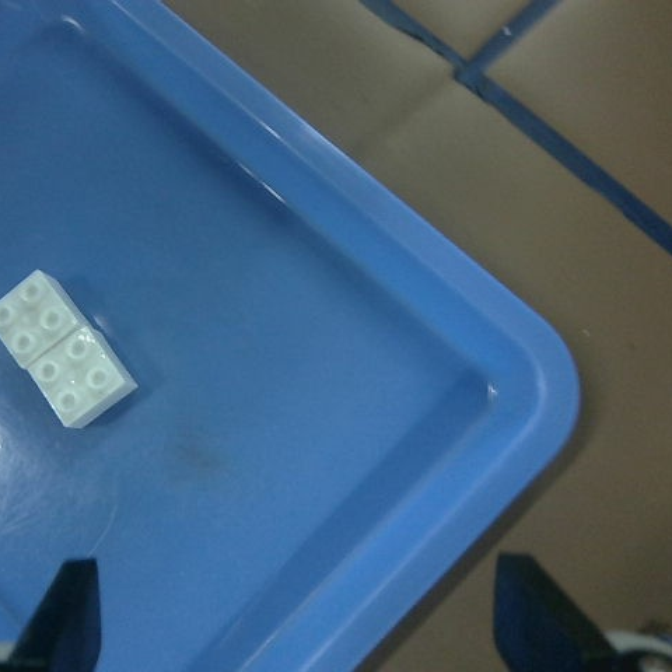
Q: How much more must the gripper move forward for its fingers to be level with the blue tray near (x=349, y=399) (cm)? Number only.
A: 12.2
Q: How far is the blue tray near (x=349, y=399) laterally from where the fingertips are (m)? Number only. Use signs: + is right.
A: +0.032
